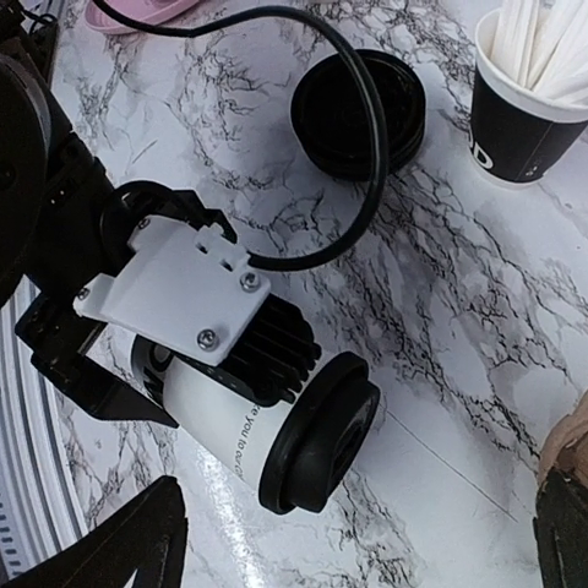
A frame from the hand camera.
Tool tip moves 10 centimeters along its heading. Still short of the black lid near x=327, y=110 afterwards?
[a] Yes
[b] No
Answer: a
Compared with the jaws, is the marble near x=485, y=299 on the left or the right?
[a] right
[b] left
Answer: a
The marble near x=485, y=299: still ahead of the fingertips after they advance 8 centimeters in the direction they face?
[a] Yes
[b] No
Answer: a
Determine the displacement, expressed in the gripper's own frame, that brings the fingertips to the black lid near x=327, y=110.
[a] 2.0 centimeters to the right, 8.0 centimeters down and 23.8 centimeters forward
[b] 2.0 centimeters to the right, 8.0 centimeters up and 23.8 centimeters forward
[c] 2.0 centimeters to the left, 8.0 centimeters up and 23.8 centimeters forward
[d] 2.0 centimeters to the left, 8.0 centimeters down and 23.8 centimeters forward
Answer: c
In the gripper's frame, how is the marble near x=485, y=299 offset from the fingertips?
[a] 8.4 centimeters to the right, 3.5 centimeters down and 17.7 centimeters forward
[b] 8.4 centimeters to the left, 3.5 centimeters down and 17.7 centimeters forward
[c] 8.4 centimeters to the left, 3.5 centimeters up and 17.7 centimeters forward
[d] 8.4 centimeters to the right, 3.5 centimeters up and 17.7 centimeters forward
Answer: a
